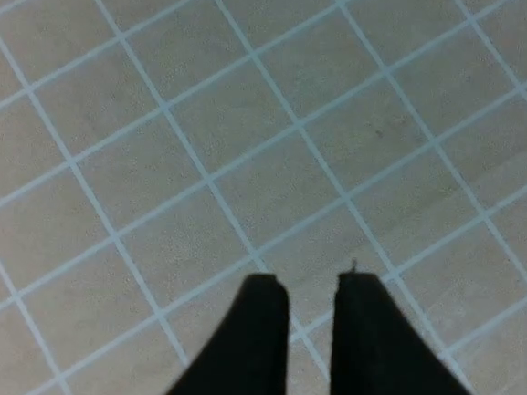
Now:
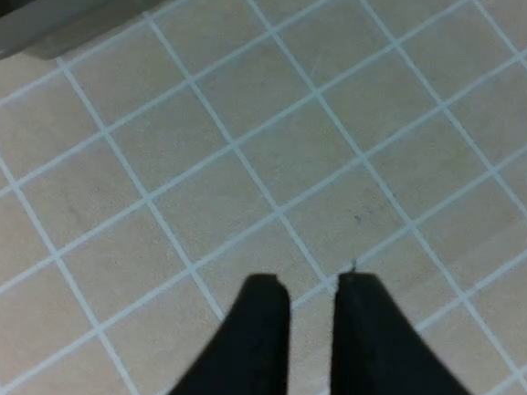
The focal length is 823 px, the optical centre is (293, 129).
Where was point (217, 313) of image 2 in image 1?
[234, 224]
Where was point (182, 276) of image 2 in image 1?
[198, 187]
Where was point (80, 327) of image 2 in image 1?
[96, 234]
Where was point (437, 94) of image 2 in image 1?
[466, 7]
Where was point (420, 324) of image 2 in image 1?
[440, 241]
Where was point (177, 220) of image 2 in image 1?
[195, 130]
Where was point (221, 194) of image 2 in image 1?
[240, 105]
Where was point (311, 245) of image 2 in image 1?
[331, 159]
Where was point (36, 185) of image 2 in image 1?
[51, 90]
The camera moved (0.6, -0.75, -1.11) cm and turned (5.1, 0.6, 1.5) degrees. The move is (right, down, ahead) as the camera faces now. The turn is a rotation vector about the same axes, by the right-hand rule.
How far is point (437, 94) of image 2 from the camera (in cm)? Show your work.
Match in image 1: (466, 7)
Lens distortion: small
With the camera's turn undone = (466, 7) rotated by (-5.1, -0.6, -1.5) degrees = (453, 77)
Shift in y = 77 - 94 = -17 px
Pixels from centre = 77 - 129 = -52 px
Depth = (focal length * move down - pixels from centre * move ahead) / shift = (823 * (-0.75) - (-52) * (-1.11)) / (-17) = (-617.25 - 57.72) / (-17) = -674.97 / (-17) = 39.7 cm
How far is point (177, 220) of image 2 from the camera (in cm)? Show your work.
Match in image 1: (195, 130)
Lens distortion: small
With the camera's turn undone = (195, 130) rotated by (-5.1, -0.6, -1.5) degrees = (187, 206)
Shift in y = 206 - 220 = -14 px
Pixels from centre = 206 - 129 = 77 px
Depth = (focal length * move down - pixels from centre * move ahead) / shift = (823 * (-0.75) - 77 * (-1.11)) / (-14) = (-617.25 - (-85.47)) / (-14) = -531.78 / (-14) = 38.0 cm
